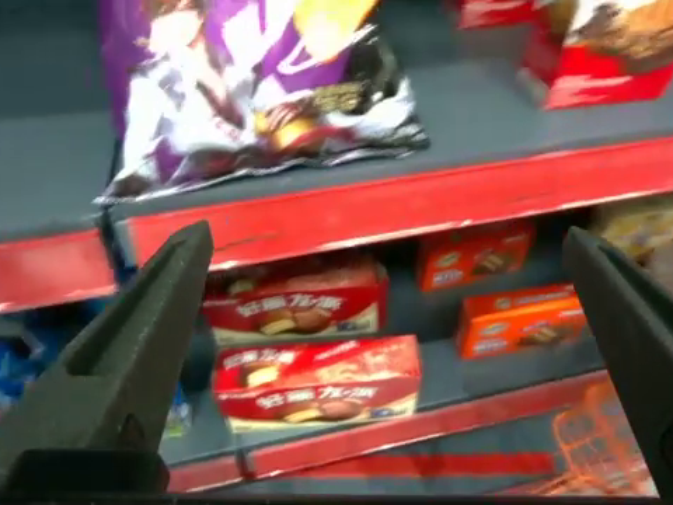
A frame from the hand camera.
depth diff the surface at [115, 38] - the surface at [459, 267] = -19.5 in
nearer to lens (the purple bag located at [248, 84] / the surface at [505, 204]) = The purple bag located at [248, 84]
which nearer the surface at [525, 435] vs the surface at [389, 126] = The surface at [389, 126]
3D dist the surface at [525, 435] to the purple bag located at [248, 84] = 29.2 in
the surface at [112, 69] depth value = 10.2 in
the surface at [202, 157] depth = 10.6 in
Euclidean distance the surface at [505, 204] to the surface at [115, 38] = 10.2 in
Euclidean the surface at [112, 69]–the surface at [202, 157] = 2.6 in
